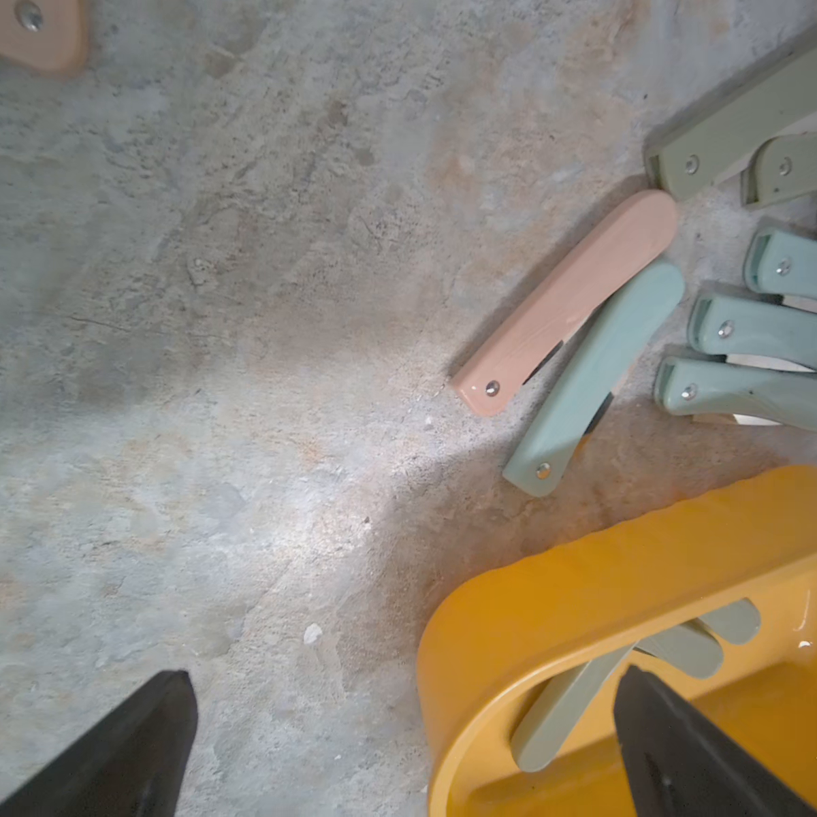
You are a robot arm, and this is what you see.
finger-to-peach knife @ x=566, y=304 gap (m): 0.13
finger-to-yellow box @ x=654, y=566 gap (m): 0.11
